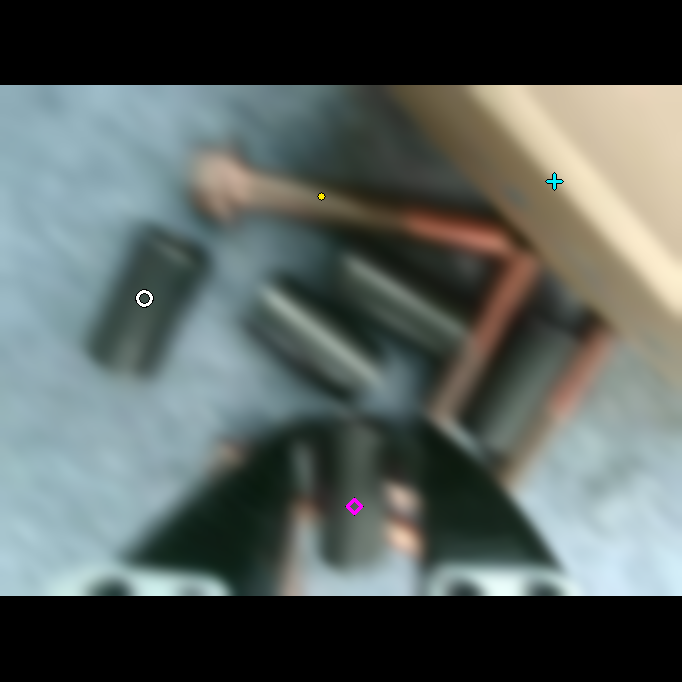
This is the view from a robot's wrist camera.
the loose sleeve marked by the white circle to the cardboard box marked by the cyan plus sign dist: 3 inches.
